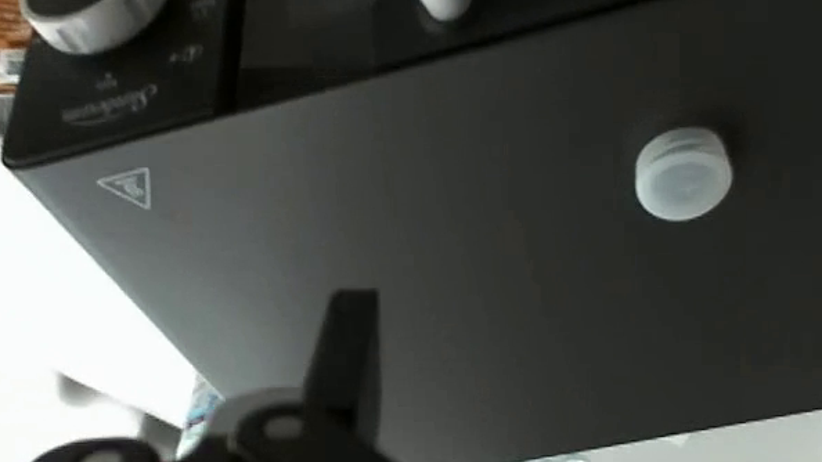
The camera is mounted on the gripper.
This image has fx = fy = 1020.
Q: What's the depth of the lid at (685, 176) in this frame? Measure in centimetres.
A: Roughly 27.6 cm.
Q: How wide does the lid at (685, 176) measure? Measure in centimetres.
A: Roughly 2.6 cm.
